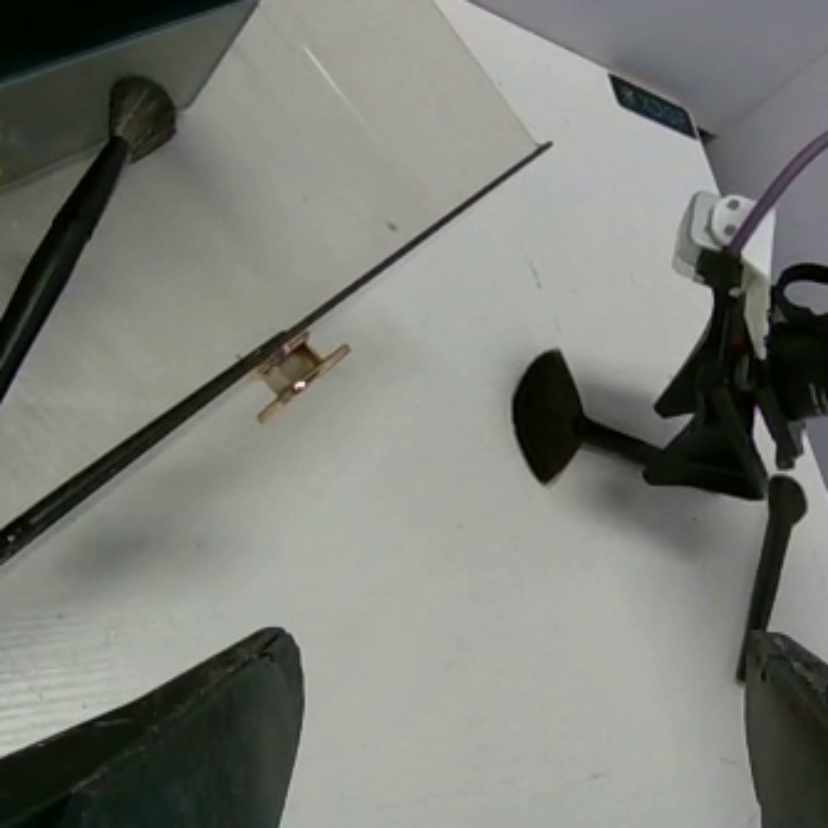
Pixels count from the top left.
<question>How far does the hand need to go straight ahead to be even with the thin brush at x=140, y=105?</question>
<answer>9.7 inches</answer>
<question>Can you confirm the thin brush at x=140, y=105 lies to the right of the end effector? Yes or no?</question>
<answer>No</answer>
